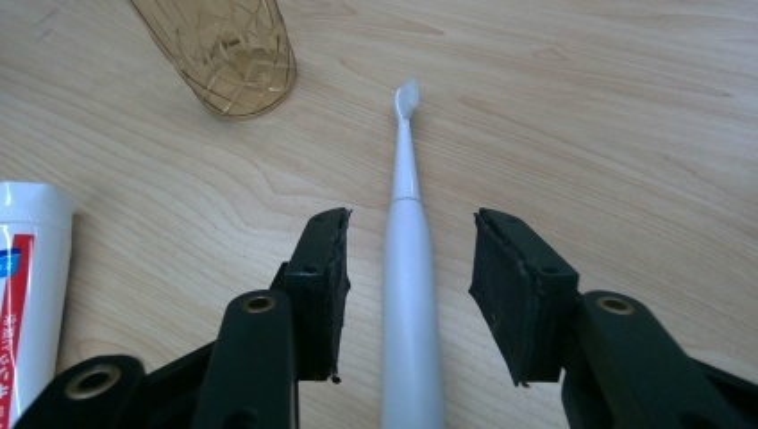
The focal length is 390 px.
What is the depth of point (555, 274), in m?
0.069
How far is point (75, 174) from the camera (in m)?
0.254
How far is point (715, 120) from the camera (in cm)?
21.5
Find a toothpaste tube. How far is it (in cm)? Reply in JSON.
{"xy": [34, 206], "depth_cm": 20.3}
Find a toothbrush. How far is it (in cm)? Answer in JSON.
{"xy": [412, 374], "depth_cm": 15.8}
